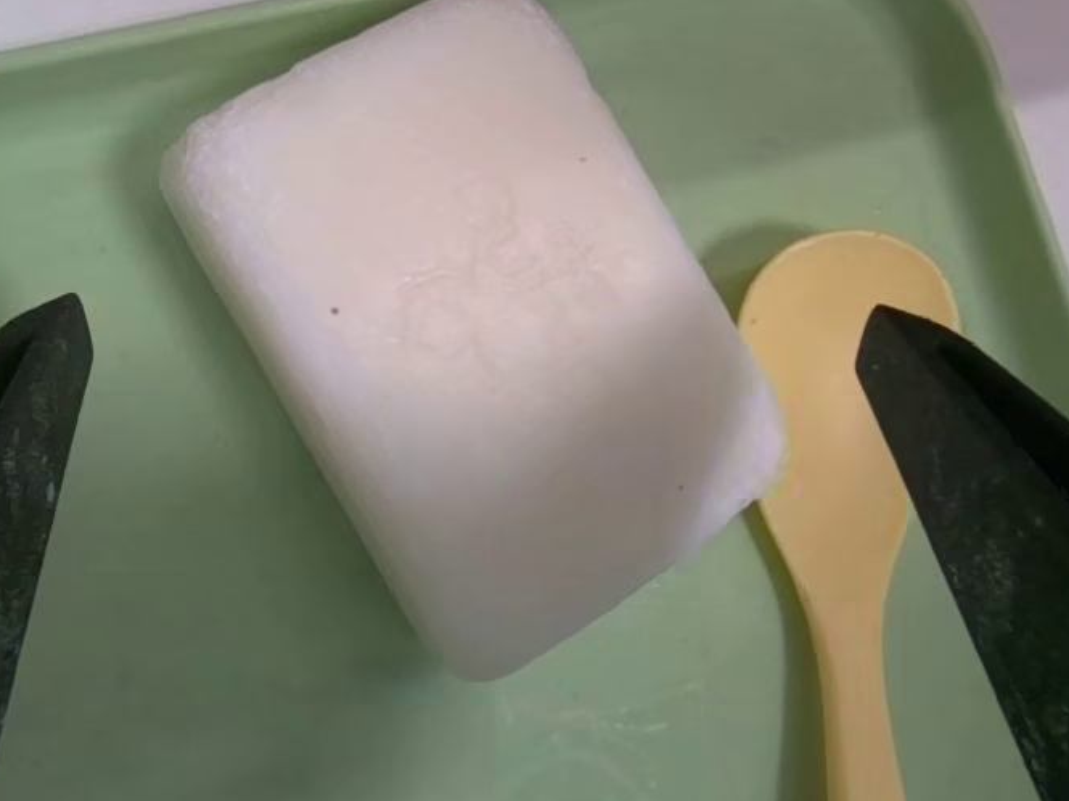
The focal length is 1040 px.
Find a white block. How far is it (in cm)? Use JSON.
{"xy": [425, 217], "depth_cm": 13.9}
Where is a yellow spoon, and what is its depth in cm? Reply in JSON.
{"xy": [838, 507], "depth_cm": 16.9}
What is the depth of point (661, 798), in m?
0.164
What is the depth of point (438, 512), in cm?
13.6
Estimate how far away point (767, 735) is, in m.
0.168
